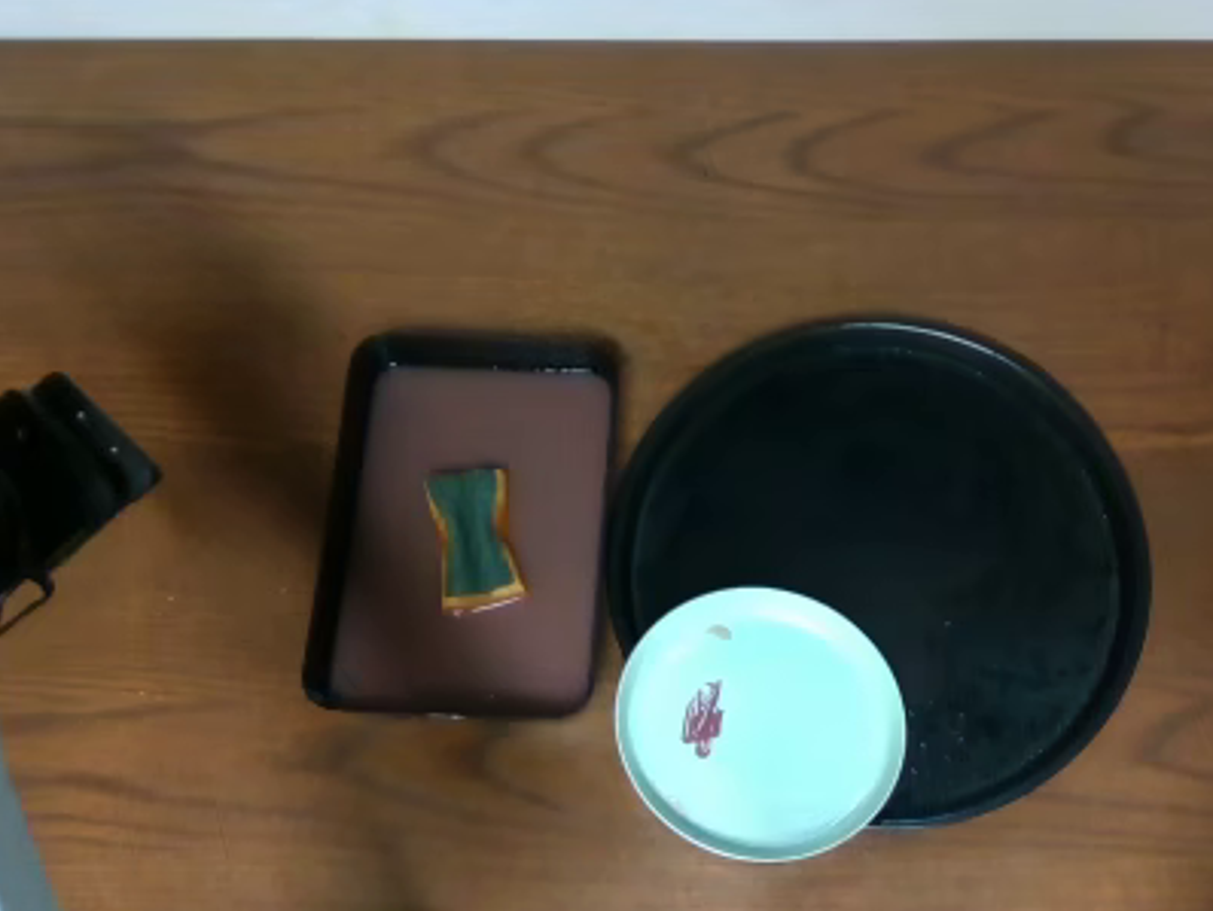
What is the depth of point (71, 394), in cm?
63.9
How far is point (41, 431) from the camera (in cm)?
61.3
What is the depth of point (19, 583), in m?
0.617
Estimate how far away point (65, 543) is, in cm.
61.7
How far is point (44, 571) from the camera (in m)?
0.623
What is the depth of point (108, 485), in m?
0.617
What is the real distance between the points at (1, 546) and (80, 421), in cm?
8.8
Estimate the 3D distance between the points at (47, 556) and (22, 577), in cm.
1.4
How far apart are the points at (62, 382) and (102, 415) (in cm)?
2.6
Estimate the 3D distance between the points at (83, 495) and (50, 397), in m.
0.056
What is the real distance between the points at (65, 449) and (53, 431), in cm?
0.9
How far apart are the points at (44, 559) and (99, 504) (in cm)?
3.4
